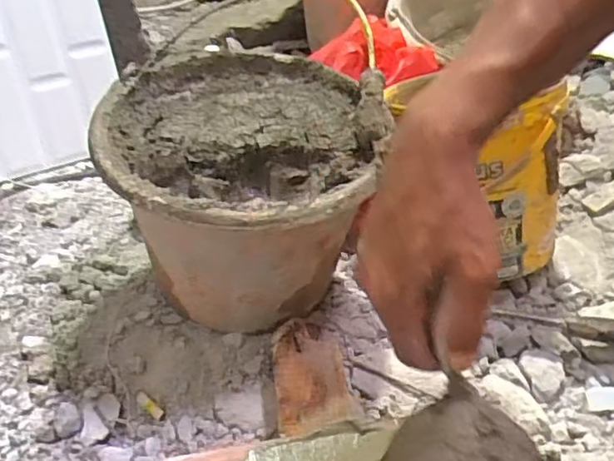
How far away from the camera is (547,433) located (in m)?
0.536

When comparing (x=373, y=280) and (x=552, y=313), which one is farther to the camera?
(x=552, y=313)

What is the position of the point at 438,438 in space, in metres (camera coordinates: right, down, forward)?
(0.081, 0.128, 0.383)

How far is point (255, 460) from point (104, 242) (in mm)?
387

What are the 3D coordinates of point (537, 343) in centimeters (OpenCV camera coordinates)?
(22.7, 11.1, 61.0)

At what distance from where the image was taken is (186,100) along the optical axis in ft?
2.110

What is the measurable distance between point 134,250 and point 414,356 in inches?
17.80

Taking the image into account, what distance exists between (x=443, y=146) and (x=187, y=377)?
36.4cm

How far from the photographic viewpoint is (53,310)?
0.667 m

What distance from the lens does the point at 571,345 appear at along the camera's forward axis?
0.606m

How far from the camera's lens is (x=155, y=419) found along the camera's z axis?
564mm

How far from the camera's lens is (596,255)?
0.699 metres

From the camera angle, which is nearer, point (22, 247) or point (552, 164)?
point (552, 164)

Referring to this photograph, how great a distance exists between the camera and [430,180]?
12.94 inches

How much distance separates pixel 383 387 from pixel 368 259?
0.264 meters

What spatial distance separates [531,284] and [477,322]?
14.65 inches

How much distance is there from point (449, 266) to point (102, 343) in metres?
0.421

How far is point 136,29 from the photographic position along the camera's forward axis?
3.437 feet

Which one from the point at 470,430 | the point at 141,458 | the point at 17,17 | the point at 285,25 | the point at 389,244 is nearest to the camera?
the point at 389,244

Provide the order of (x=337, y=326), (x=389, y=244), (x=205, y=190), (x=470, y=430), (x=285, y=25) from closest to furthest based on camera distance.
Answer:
(x=389, y=244), (x=470, y=430), (x=205, y=190), (x=337, y=326), (x=285, y=25)

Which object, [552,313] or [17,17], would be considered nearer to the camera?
[552,313]

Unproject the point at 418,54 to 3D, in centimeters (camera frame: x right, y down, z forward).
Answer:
(13.5, -21.4, 75.4)

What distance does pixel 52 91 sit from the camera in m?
0.870
